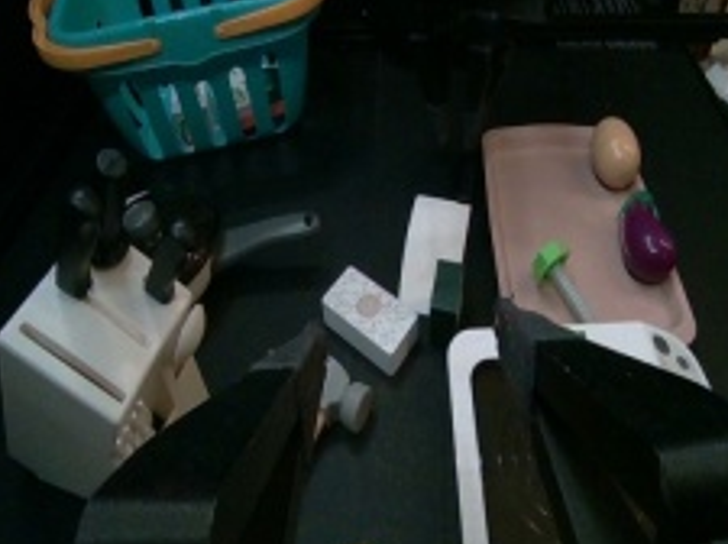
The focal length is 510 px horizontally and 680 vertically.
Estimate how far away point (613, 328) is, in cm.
35.4
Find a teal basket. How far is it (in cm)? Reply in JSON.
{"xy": [189, 34], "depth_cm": 43.3}
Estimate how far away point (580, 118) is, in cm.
53.8
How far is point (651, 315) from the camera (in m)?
0.395
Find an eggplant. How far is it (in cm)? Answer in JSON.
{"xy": [648, 254], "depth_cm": 39.6}
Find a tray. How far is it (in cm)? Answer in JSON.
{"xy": [545, 189], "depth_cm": 47.6}
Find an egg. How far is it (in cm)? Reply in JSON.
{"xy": [616, 147], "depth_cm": 46.0}
